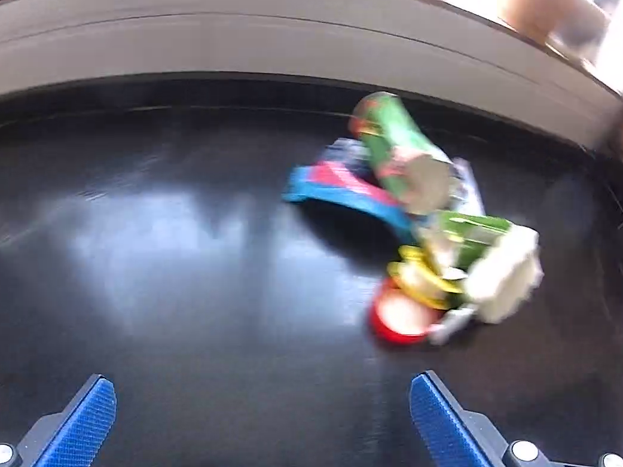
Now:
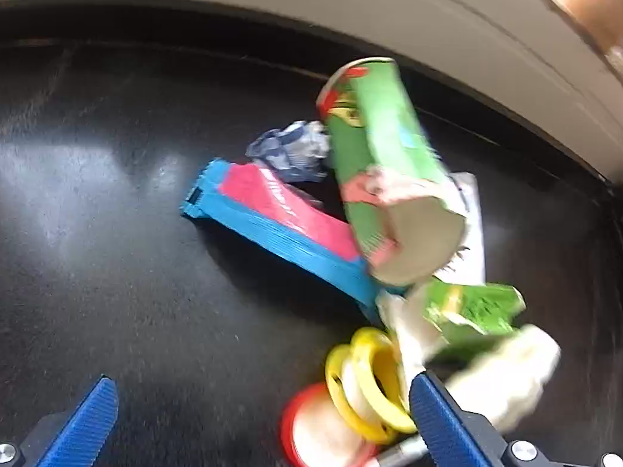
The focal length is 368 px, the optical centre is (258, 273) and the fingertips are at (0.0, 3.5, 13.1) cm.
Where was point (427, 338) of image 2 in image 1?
[449, 246]
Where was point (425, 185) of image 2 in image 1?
[422, 151]
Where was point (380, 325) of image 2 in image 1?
[414, 243]
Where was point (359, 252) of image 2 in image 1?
[393, 202]
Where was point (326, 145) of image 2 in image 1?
[362, 151]
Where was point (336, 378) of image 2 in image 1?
[398, 274]
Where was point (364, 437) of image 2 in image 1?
[429, 307]
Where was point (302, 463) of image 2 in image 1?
[391, 332]
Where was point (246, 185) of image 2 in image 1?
[322, 174]
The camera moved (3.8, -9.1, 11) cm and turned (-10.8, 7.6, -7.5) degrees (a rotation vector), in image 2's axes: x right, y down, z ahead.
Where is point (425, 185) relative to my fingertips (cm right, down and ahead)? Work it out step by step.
Same point in image 1: (422, 151)
Lens distortion: too large to triangulate
Depth ≈ 14.4 cm
Right of the camera ≈ 7.2 cm
Down from the camera ≈ -3.8 cm
Offset = (right, down, depth) - fingertips = (7.2, -3.8, 14.4) - (0.0, 3.5, 13.1) = (7.2, -7.3, 1.3) cm
Between the fingers? no
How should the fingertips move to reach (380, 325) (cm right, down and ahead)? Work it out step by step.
Same point in image 1: (414, 243)
Lens distortion: small
With the camera's turn undone = (414, 243) rotated by (10.8, -7.6, 7.5) degrees = (370, 192)
Disparity in y = 192 - 325 = -133 px
Pixels from centre = 192 - 273 = -81 px
Depth = (focal length * move down - pixels from centre * move ahead) / disparity = (368 * (-9.1) - (-81) * 11) / (-133) = (-3348.8 - (-891)) / (-133) = -2457.8 / (-133) = 18.5 cm
Right of the camera ≈ 6.4 cm
Down from the camera ≈ 2.7 cm
Offset = (right, down, depth) - fingertips = (6.4, 2.7, 18.5) - (0.0, 3.5, 13.1) = (6.4, -0.8, 5.4) cm
Between the fingers? no
